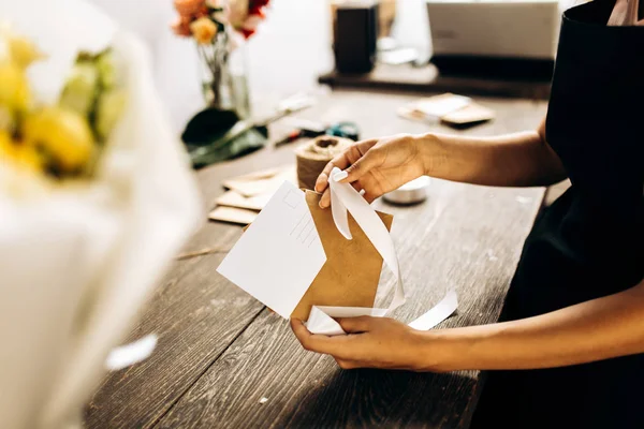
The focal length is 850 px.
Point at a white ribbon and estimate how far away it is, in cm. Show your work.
Pixel: (389, 256)
Edges: (333, 171), (412, 327)
Span in pixels = sqrt((412 - 333)**2 + (327 - 171)**2) = 175 px
Actual span ~ 21.9 cm
Depth = focal length * actual span / span in pixels = 850 * 21.9 / 175 = 106.4 cm
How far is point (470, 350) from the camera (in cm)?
98.9
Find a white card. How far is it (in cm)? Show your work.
Pixel: (277, 252)
Edges: (263, 302), (296, 188)
Span in pixels = sqrt((296 - 263)**2 + (302 - 188)**2) = 119 px
Actual span ~ 14.6 cm
Depth = focal length * actual span / span in pixels = 850 * 14.6 / 119 = 104.3 cm
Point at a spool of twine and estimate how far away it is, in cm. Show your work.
Pixel: (317, 158)
Edges: (297, 181), (337, 137)
Span in pixels = sqrt((337 - 297)**2 + (181 - 137)**2) = 59 px
Actual span ~ 9.1 cm
Depth = focal length * actual span / span in pixels = 850 * 9.1 / 59 = 131.1 cm
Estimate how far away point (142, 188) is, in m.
0.67
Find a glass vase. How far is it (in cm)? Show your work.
Pixel: (225, 75)
Edges: (217, 35), (239, 118)
Span in pixels = sqrt((239 - 217)**2 + (118 - 35)**2) = 86 px
Actual span ~ 18.1 cm
Depth = focal length * actual span / span in pixels = 850 * 18.1 / 86 = 178.9 cm
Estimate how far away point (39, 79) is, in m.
0.73
